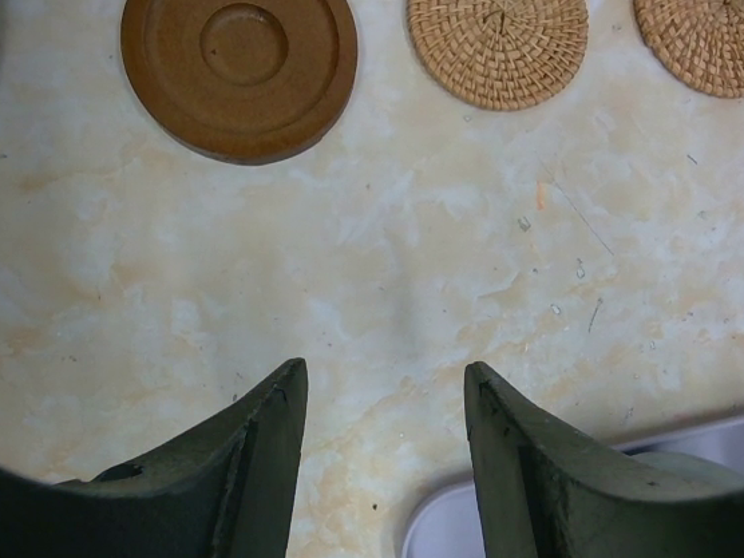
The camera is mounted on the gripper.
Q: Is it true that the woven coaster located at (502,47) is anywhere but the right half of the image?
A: No
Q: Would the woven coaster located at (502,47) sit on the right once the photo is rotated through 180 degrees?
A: No
